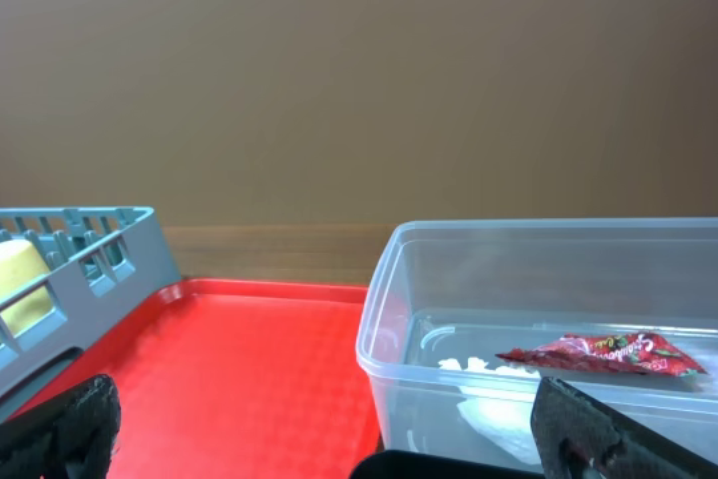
approach-axis distance from the fingertips to the red wrapper at pixel (641,353) ... 18.0 centimeters
the red wrapper at pixel (641,353) L/R of the gripper ... right
